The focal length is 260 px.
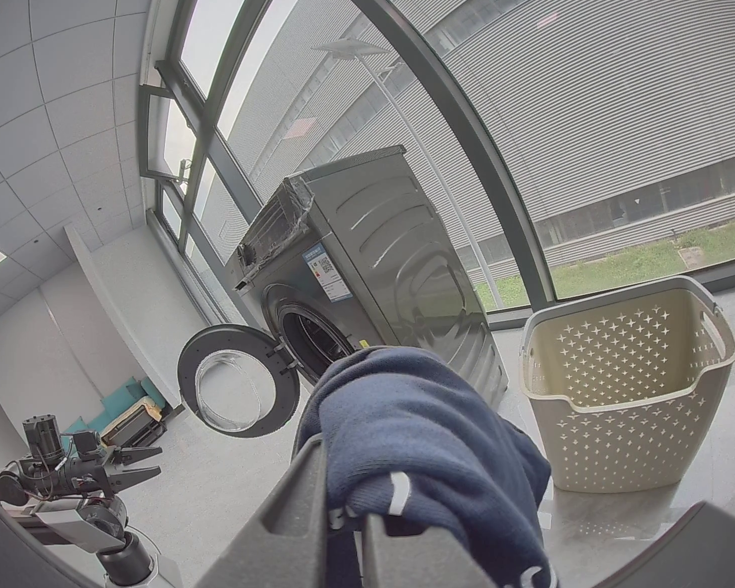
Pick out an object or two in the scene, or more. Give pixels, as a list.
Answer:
- clothes (427, 446)

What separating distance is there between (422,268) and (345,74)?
996 mm

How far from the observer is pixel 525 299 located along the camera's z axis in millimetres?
1056

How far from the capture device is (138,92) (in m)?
1.36

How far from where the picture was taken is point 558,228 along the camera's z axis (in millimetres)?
840

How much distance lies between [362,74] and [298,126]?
49.3 centimetres

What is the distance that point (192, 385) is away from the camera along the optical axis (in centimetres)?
77.5

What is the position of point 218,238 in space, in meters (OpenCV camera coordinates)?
(-1.667, -0.635, 2.612)

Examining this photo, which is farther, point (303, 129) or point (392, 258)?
point (303, 129)

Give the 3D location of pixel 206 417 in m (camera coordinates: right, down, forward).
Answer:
(-0.551, 0.432, 0.744)

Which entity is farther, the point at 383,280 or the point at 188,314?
the point at 188,314

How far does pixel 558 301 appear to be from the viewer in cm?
95.6

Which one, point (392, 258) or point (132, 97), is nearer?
point (392, 258)

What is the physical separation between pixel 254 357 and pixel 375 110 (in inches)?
43.00

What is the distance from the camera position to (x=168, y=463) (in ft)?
4.79

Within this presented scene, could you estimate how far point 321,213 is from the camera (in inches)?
16.97

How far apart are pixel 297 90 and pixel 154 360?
3.64 m

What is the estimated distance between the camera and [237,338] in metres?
0.78
